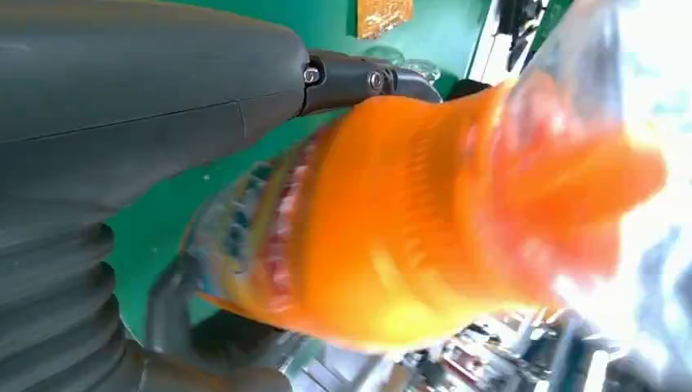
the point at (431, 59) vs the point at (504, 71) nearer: the point at (431, 59)
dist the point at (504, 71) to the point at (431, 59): 56 centimetres
